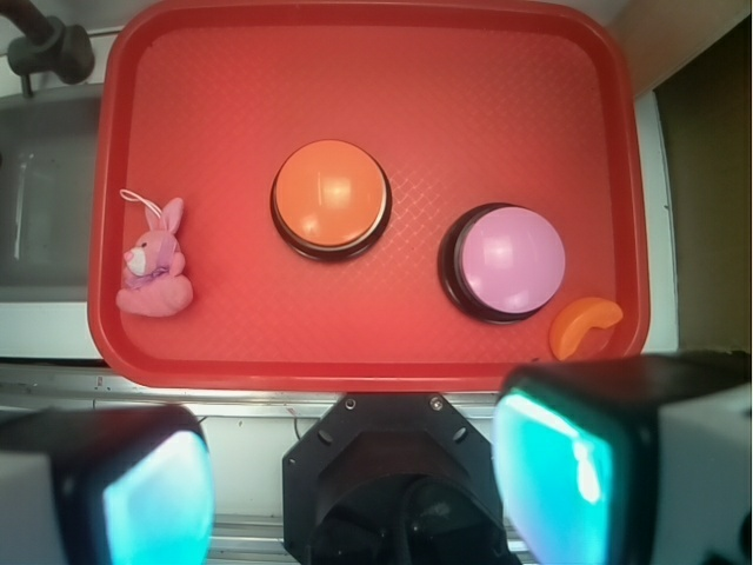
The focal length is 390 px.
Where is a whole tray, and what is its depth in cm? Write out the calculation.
Pixel: (364, 71)
Edges: (97, 196), (642, 196)
Span in pixels = 642 - 97 = 545 px
Real span ≈ 40.3 cm
Depth = focal length × real span / span in pixels = 390 × 40.3 / 545 = 28.8 cm
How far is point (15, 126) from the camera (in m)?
0.290
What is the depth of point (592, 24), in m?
0.287
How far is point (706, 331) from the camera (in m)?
0.274
